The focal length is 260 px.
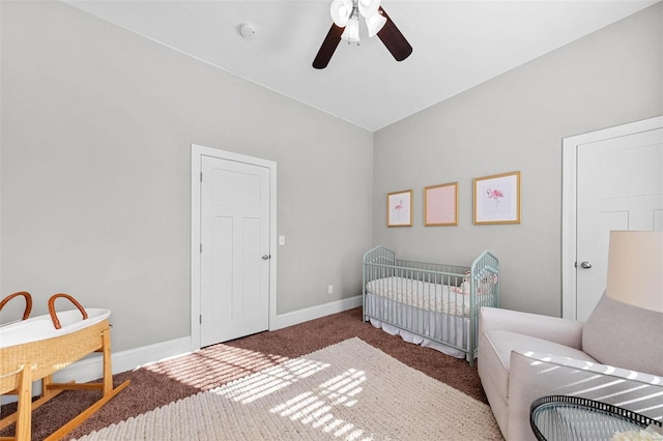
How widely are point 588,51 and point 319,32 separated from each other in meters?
2.21

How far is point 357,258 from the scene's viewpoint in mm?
3824

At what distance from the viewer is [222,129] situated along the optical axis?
258 cm

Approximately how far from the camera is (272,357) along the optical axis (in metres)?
2.28

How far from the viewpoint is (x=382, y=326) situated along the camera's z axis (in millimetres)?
2928

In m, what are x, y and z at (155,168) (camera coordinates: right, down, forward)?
(-1.51, -0.45, 2.20)

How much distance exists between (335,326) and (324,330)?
0.57 ft

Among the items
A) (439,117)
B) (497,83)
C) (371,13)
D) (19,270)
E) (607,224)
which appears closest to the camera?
(371,13)

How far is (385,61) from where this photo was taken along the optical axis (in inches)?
96.1

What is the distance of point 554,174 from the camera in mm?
2279

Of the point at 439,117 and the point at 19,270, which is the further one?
the point at 439,117

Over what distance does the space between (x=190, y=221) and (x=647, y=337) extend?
307cm

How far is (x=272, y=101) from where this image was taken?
2.95m

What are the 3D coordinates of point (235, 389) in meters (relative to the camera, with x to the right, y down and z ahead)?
(-0.68, 1.19, 1.80)

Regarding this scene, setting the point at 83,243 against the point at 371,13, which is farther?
the point at 83,243

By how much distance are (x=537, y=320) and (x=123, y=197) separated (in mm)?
3161

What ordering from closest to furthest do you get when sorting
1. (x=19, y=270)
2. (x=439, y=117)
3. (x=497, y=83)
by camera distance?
(x=19, y=270) < (x=497, y=83) < (x=439, y=117)

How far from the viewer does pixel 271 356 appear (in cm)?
230

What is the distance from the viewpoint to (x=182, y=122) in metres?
2.35

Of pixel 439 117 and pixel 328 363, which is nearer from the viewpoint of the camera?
pixel 328 363

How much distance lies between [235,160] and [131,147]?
86 centimetres

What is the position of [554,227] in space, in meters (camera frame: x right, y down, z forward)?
(1.99, 0.06, 2.27)

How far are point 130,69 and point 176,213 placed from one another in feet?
4.01
